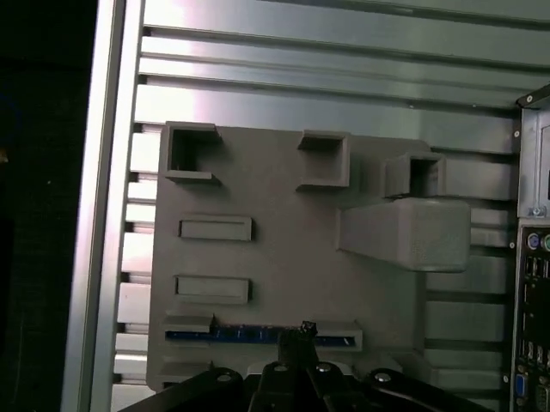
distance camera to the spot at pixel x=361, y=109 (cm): 28.0
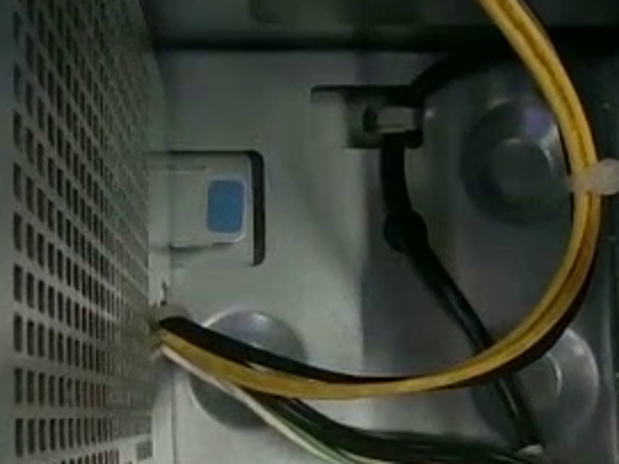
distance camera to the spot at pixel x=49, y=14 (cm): 9.1
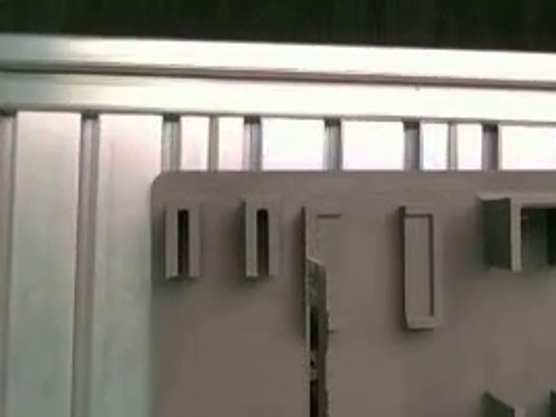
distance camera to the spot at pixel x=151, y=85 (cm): 40.1
